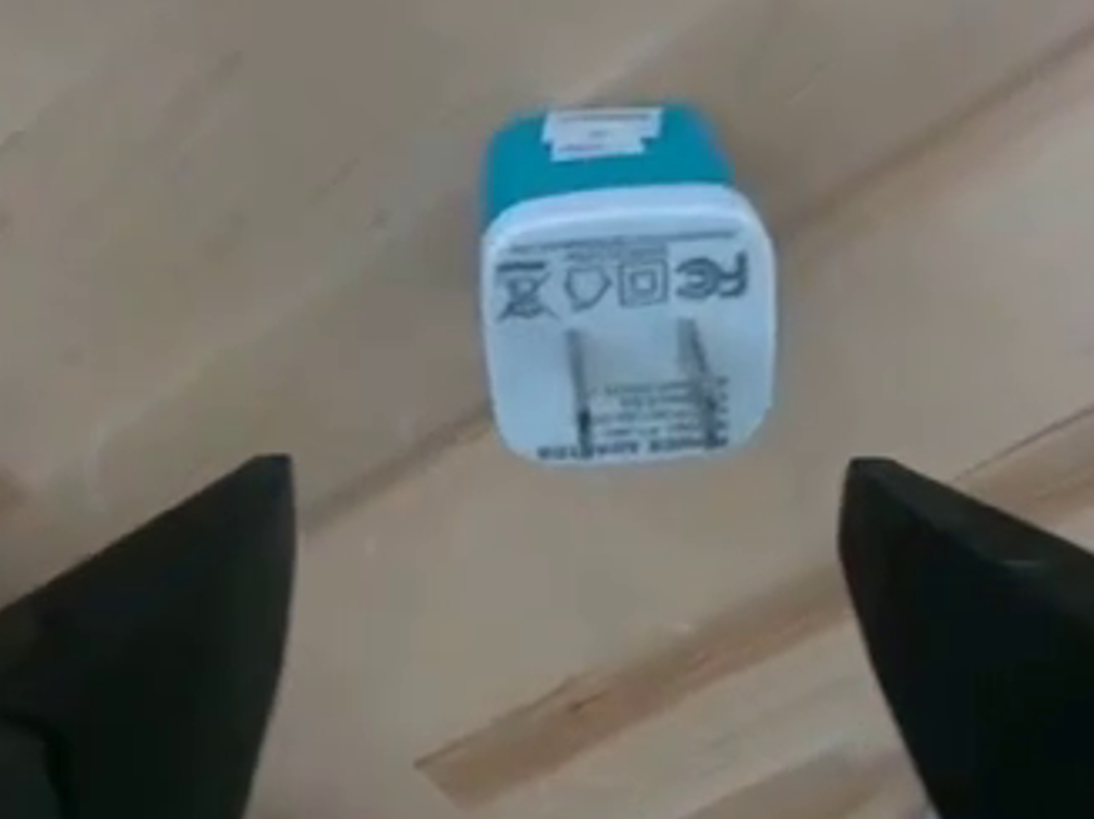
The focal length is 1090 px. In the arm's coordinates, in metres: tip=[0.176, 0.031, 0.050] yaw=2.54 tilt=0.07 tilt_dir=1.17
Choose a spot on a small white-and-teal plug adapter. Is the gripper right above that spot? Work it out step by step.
Small white-and-teal plug adapter: pixel (625, 330)
Spot straight below the gripper: (539, 292)
Gap right in the image ≈ 0.013 m
Gap up in the image ≈ -0.007 m
Image right, in the arm's axes = (cos(yaw), sin(yaw)) = (cos(2.54), sin(2.54)) = (-0.824, 0.566)
Image up, in the arm's axes = (-sin(yaw), cos(yaw)) = (-0.566, -0.824)
Move = gap right · image right + gap up · image up = 0.013 · (-0.824, 0.566) + (-0.007) · (-0.566, -0.824) = (-0.007, 0.013) m
Goal = tip + move = (0.176, 0.031) + (-0.007, 0.013) = (0.169, 0.044) m
Length of the move = √((-0.007)² + 0.013²) = 0.015 m
Lined up (within 0.02 m)? 0.015 < 0.02, so yes
